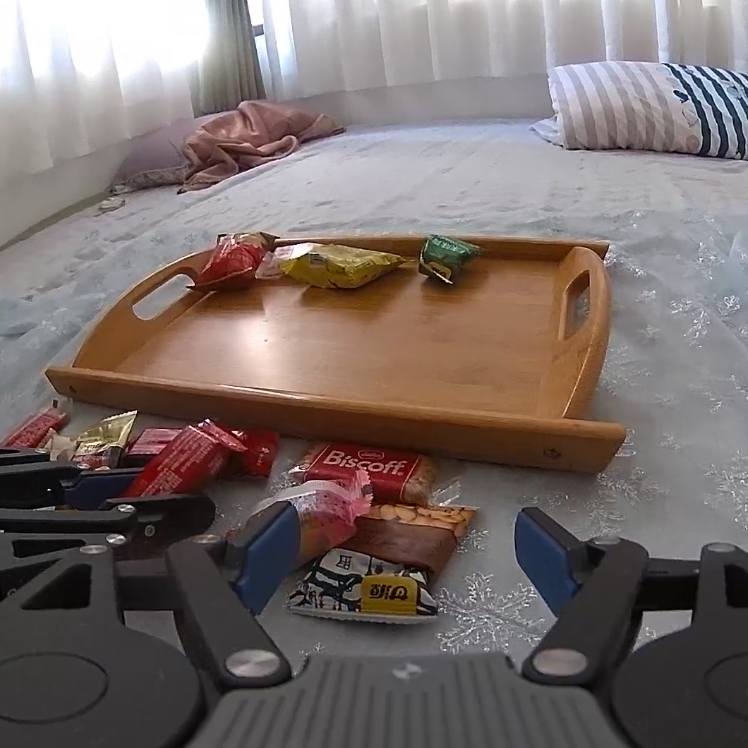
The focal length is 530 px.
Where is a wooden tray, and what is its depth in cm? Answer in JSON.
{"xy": [483, 367], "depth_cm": 29.7}
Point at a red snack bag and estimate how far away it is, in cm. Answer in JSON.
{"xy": [201, 449], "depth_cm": 23.0}
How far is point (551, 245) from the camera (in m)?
0.415
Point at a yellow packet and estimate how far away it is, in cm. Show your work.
Location: (330, 265)
Edge pixels: (281, 266), (397, 266)
Span in the image = 397 − 281 = 116 px
Actual span ≈ 9.5 cm
Distance = focal length × actual span / span in the image = 530 × 9.5 / 116 = 43.4 cm
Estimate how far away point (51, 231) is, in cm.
96.1
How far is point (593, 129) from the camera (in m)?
0.956
